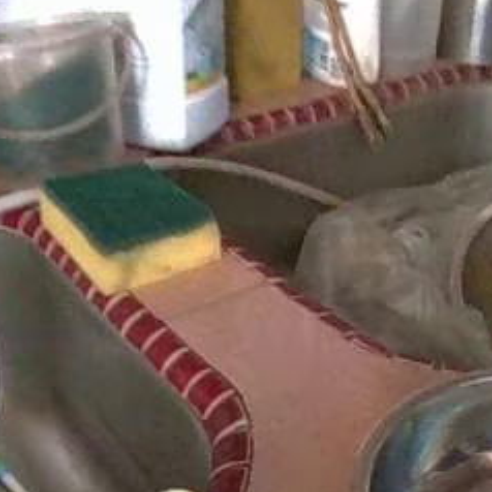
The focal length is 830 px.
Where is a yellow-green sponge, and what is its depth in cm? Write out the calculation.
Pixel: (131, 226)
Opposite edges: (59, 242), (209, 209)
Apparent size = √((209 − 59)² + (242 − 209)²) = 154 px
Real size ≈ 8.2 cm
Depth = focal length × real size ÷ apparent size = 830 × 8.2 ÷ 154 = 44.2 cm
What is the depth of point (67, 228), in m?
0.44
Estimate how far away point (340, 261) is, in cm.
57.3
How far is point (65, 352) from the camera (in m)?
0.47
